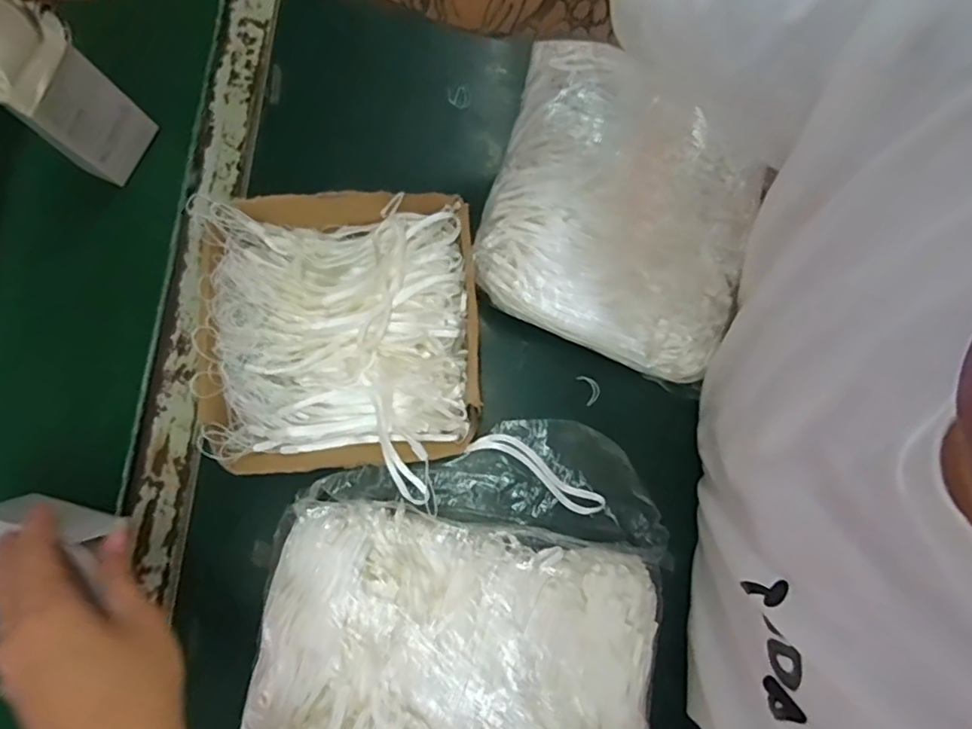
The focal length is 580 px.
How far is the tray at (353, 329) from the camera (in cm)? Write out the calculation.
Edges: (419, 194), (419, 505)
Actual size ≈ 23.2 cm
Size in pixels = 505 - 194 = 311 px
Depth = focal length * actual size / size in pixels = 580 * 23.2 / 311 = 43.3 cm
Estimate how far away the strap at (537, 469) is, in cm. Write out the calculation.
Edges: (478, 438), (605, 508)
Actual size ≈ 10.9 cm
Size in pixels = sqrt((605 - 478)^2 + (508 - 438)^2) = 145 px
Depth = focal length * actual size / size in pixels = 580 * 10.9 / 145 = 43.6 cm
